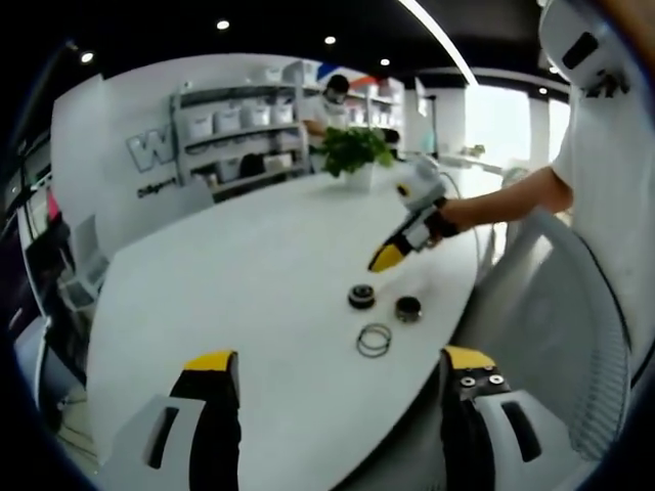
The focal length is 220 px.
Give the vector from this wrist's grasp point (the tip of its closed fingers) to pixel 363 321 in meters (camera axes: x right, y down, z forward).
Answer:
(0.040, 0.044, 0.189)

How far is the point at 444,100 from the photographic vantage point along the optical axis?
366.5cm

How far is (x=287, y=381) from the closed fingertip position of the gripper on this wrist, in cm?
16.0

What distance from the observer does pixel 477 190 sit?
3.003 feet

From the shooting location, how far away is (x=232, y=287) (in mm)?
399

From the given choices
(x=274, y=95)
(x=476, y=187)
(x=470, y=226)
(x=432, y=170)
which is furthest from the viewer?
(x=274, y=95)

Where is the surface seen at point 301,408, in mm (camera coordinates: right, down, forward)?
(-36, 173, 193)

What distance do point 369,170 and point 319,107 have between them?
3.112 feet

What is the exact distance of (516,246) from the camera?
25.6 centimetres

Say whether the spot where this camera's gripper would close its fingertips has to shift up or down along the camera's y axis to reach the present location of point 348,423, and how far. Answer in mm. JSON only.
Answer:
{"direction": "down", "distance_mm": 121}

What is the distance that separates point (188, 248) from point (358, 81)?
4.11 metres

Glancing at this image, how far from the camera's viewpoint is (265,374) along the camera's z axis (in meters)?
0.23

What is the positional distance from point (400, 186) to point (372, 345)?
0.24 m

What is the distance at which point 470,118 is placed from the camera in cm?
344.8

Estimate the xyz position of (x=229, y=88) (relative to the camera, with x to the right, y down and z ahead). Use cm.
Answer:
(-105.9, -165.7, 155.5)

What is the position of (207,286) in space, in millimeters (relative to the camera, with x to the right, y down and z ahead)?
(-272, 76, 406)

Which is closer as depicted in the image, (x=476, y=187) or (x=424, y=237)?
(x=424, y=237)

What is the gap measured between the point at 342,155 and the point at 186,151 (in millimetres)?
2137

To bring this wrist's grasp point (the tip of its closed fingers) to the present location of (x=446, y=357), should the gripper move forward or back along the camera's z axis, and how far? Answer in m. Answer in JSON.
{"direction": "back", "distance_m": 0.022}

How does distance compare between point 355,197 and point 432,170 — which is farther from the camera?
point 355,197

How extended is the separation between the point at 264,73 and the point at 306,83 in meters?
0.61

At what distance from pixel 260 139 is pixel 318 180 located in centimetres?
184.1

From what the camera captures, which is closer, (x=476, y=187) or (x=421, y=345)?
(x=421, y=345)

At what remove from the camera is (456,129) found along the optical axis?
3772 millimetres

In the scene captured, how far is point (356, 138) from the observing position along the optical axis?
833 mm

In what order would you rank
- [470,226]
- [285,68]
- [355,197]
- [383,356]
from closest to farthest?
1. [383,356]
2. [470,226]
3. [355,197]
4. [285,68]

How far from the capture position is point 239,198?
43.00 inches
